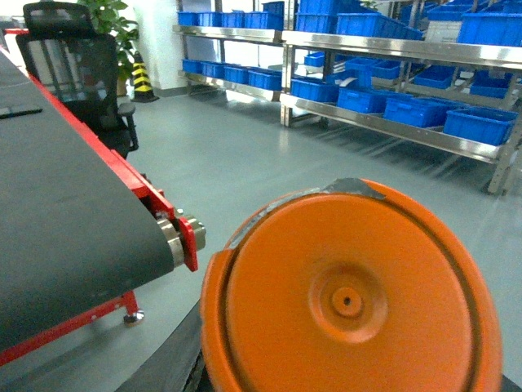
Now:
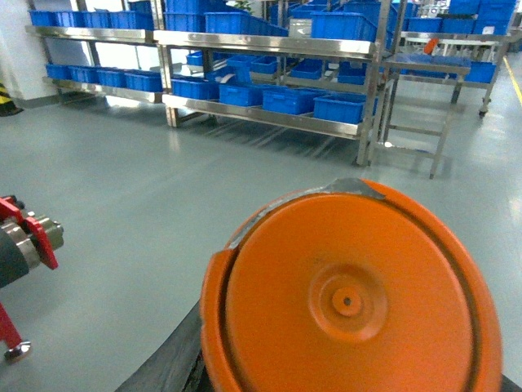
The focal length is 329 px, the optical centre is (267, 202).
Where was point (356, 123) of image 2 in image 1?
[496, 145]
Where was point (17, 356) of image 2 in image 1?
[133, 322]
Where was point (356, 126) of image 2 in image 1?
[497, 149]
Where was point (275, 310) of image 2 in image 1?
moved
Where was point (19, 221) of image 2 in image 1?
[171, 218]
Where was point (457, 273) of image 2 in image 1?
on the gripper
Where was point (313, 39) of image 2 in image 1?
[459, 45]
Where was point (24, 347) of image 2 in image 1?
[138, 315]
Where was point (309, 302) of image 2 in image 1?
moved
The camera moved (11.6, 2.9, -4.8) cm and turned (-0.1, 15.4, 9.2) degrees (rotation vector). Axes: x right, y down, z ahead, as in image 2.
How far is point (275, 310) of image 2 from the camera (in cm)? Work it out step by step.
Same point in image 1: it moved, so can't triangulate
Estimated depth: about 7.6 cm
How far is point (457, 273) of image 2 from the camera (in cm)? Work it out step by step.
Same point in image 1: it moves with the camera, so can't triangulate
Estimated depth: about 7.0 cm
